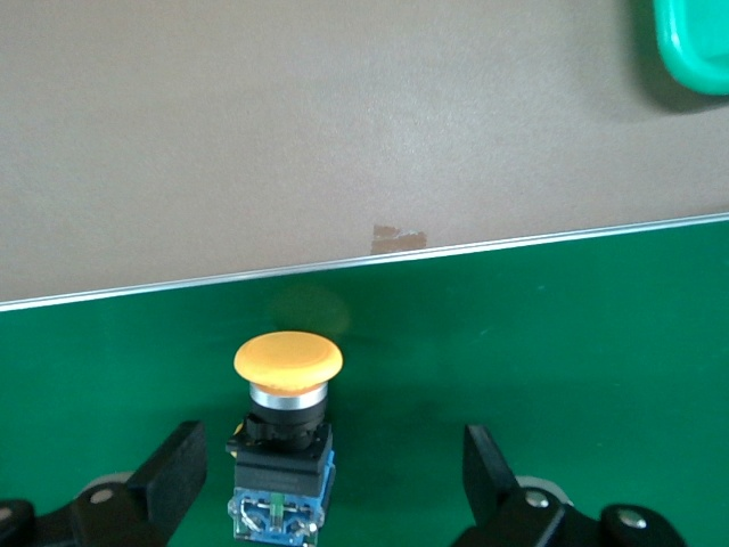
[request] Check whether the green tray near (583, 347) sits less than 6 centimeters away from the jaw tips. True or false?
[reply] false
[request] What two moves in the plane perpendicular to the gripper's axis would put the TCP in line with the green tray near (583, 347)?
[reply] 9.6 centimeters right, 3.0 centimeters up
